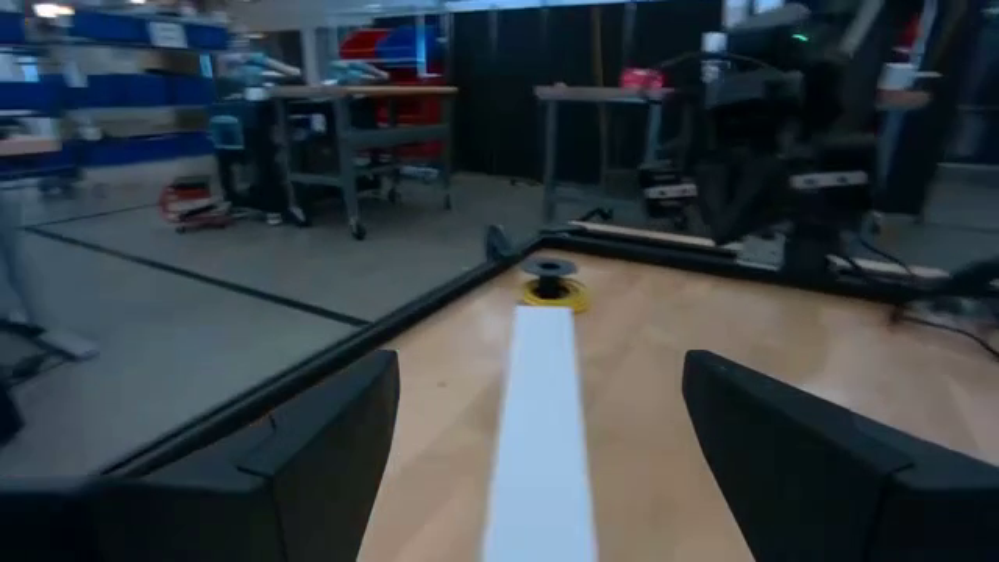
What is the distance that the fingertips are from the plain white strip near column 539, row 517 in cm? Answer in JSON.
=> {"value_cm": 13.2}
